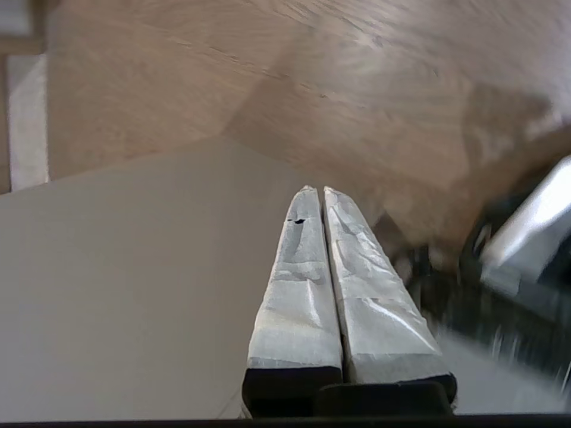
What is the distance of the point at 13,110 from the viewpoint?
5.861 ft

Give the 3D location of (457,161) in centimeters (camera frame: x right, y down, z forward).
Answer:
(42.1, -12.8, 95.3)

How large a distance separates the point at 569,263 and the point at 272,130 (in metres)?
0.80

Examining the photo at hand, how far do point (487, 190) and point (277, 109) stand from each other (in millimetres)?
602

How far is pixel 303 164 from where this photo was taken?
3.782 feet

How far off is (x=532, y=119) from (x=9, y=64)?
78.04 inches

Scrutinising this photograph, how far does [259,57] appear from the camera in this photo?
43.95 inches

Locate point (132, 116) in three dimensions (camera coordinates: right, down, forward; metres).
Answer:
(-0.561, -0.357, 1.439)

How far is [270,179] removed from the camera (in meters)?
1.06

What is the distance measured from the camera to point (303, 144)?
1134mm

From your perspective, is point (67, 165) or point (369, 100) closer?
point (369, 100)

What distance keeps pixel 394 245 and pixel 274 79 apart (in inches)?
22.75

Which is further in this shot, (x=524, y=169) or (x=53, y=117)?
(x=53, y=117)

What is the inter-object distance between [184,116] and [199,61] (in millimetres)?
192

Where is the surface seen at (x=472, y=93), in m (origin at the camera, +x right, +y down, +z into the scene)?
(0.429, -0.277, 0.891)

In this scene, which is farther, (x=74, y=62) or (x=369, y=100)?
(x=74, y=62)

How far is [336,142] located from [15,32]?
1377 mm

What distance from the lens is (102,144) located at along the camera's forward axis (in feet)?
5.12

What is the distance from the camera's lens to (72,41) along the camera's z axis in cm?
147.7

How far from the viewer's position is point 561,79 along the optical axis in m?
0.81

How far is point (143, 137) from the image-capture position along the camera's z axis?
4.742 ft
